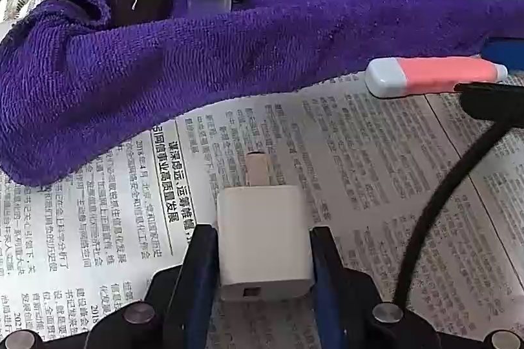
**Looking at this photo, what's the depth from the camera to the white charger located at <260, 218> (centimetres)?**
around 10.8 cm

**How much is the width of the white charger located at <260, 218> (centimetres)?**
around 2.6 cm

